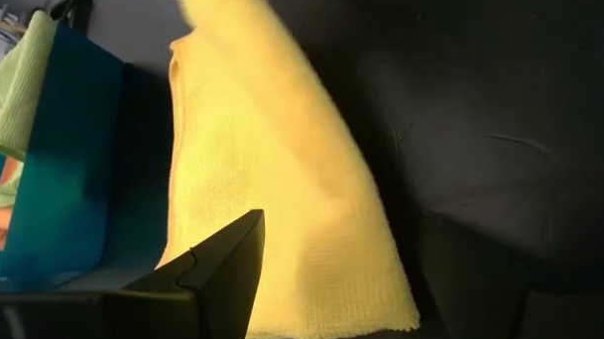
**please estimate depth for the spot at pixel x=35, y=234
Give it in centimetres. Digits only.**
25.4

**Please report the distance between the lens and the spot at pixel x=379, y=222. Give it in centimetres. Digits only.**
12.2

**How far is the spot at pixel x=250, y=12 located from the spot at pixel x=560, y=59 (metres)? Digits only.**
0.125

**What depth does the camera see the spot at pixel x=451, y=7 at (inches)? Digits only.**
5.3

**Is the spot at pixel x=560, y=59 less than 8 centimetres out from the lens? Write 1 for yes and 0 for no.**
0

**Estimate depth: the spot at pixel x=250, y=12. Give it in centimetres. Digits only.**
14.8

